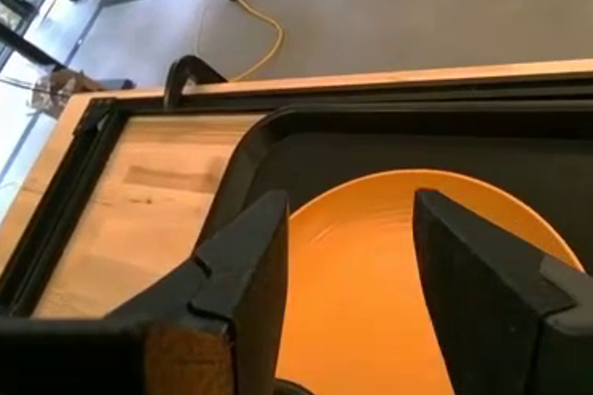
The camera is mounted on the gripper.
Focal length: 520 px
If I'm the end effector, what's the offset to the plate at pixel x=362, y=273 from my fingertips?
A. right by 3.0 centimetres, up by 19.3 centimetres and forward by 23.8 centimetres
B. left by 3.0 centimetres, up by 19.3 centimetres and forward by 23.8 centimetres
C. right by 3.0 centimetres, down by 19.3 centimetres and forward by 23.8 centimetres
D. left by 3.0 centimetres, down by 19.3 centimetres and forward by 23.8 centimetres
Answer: C. right by 3.0 centimetres, down by 19.3 centimetres and forward by 23.8 centimetres
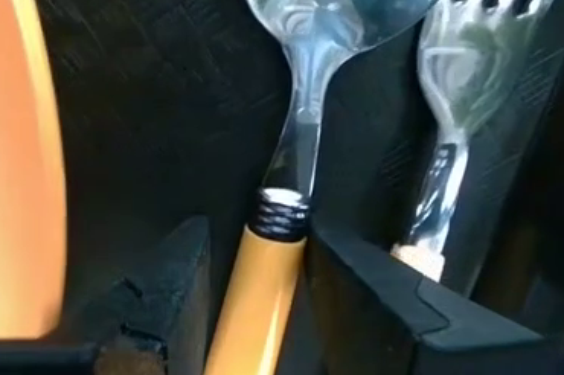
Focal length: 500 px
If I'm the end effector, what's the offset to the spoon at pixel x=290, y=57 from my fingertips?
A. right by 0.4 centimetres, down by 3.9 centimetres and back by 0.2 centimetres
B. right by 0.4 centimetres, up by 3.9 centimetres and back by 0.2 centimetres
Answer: B. right by 0.4 centimetres, up by 3.9 centimetres and back by 0.2 centimetres
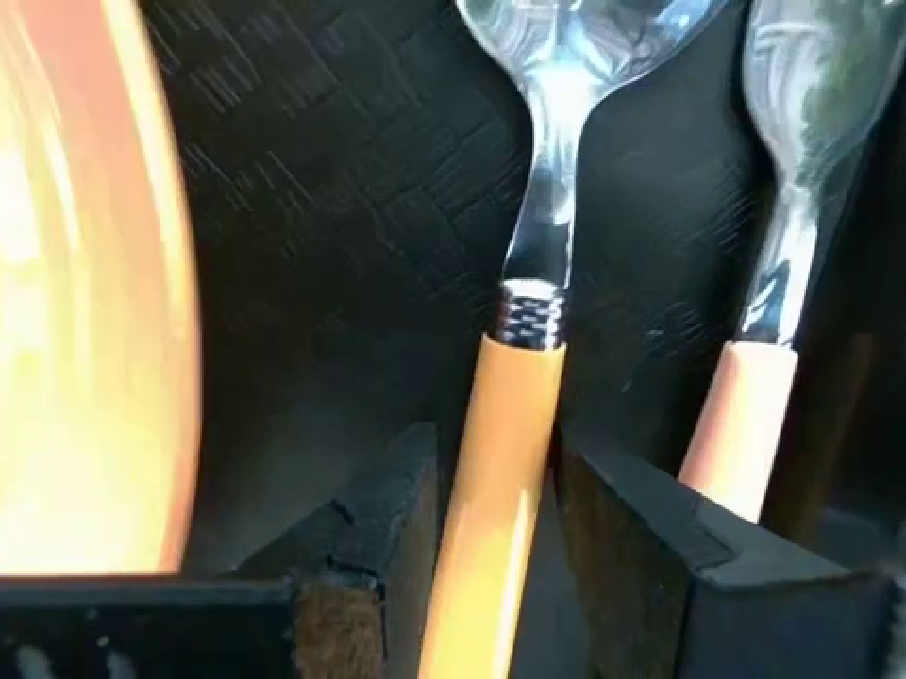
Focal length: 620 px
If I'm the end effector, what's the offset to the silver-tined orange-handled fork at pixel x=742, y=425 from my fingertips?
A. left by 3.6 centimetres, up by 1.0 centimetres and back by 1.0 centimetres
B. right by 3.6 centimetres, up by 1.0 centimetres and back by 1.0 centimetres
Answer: B. right by 3.6 centimetres, up by 1.0 centimetres and back by 1.0 centimetres
